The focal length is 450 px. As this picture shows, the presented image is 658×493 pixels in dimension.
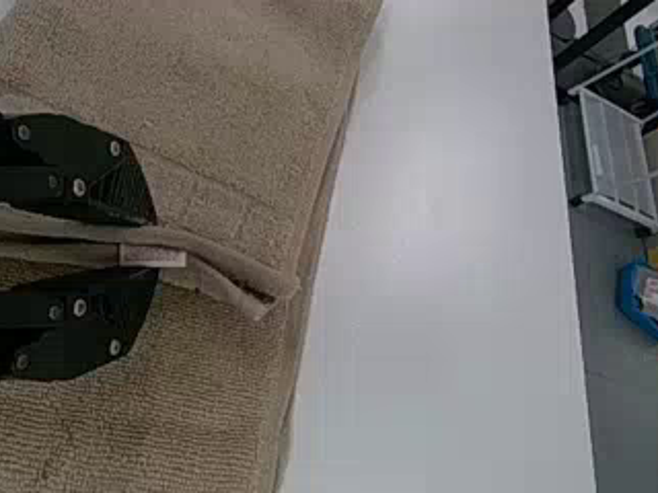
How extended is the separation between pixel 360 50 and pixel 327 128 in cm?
7.0

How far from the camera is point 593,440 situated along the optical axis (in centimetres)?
142.0

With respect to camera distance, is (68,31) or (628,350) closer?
(68,31)

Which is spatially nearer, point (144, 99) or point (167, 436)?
point (167, 436)

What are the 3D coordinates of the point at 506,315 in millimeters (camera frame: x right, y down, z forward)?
(115, 45, 295)

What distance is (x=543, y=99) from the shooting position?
39.5 centimetres

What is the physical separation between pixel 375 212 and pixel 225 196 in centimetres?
9.9

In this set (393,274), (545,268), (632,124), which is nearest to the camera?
(393,274)

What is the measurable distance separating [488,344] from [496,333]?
10mm

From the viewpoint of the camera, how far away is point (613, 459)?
1437 mm

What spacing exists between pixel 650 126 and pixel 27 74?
8.099 ft

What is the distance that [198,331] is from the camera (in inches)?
7.88

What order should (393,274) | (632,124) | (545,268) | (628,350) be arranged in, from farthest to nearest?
(632,124) > (628,350) > (545,268) > (393,274)

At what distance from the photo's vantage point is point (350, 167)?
0.924 feet

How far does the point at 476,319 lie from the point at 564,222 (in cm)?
12.9

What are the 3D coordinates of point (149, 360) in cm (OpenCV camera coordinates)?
(-7.7, 4.9, 18.7)

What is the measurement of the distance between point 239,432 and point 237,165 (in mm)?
129

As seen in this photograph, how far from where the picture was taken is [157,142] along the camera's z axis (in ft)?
0.703

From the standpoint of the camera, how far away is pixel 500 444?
26.1cm

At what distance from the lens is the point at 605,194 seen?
1757 millimetres

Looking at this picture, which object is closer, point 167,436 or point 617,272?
point 167,436

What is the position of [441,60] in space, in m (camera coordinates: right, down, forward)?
(0.088, -0.147, 0.355)

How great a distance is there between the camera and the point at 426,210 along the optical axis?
29.6cm
